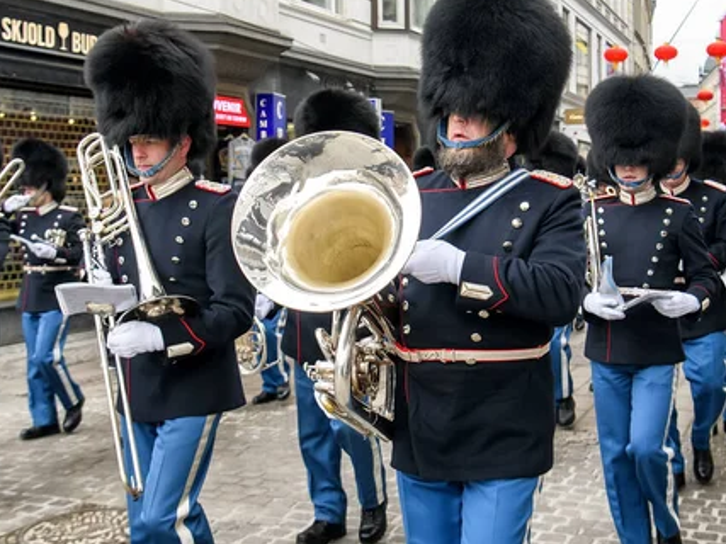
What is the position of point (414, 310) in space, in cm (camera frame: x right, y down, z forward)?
(16, 12, 334)

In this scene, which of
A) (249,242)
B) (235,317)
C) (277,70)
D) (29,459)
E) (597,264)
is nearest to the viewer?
(249,242)

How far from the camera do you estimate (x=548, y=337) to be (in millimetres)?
3445

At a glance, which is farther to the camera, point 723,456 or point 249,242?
point 723,456

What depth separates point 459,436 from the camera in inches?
128

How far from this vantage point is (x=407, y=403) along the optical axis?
11.2 ft

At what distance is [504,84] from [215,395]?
5.40 feet

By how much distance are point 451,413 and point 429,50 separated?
130 cm

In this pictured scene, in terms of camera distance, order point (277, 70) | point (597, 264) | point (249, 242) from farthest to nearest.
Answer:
1. point (277, 70)
2. point (597, 264)
3. point (249, 242)

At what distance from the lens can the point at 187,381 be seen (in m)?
4.02

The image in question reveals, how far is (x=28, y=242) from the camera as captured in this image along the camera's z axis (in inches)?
325

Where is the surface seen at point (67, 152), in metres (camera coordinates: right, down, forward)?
(-3.98, -1.61, 13.88)

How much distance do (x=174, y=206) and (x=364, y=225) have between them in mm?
1306

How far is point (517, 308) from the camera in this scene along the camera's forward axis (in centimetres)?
312

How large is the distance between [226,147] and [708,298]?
40.4 ft

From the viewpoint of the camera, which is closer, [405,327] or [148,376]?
[405,327]

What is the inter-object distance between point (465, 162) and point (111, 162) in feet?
5.63

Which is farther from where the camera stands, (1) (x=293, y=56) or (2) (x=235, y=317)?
(1) (x=293, y=56)

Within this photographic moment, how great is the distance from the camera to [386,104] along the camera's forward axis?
840 inches

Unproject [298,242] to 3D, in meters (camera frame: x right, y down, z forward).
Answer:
(-0.20, -0.09, 3.18)

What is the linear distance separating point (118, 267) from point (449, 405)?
166 centimetres

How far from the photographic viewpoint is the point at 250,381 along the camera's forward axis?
10.5 meters

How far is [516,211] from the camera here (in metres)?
3.36
